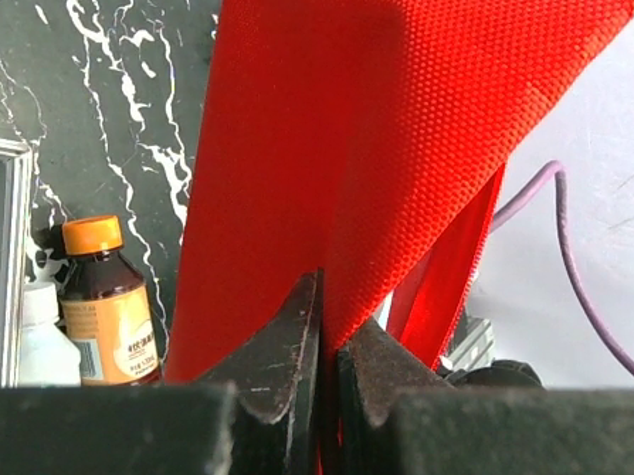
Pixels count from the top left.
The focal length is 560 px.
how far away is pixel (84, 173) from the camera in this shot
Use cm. Along the camera's viewing axis, pixel (84, 173) is 32.5 cm out.
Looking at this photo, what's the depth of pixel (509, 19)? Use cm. In this image, the depth of pixel (509, 19) is roughly 9.3 cm.
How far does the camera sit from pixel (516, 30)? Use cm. Along the camera's viewing axis, pixel (516, 30) is 9.2 cm out.
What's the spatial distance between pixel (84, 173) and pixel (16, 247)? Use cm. The straight-line distance between pixel (84, 173) and pixel (16, 247) is 15.1 cm.
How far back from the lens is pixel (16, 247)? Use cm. The image puts pixel (16, 247) at a depth of 18.4 cm.
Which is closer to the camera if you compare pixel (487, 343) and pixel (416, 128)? Weighing pixel (487, 343) against pixel (416, 128) for camera distance, the nearer is pixel (416, 128).
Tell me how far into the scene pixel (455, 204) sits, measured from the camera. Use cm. The estimated depth of pixel (455, 204) from the camera is 9.4 cm.
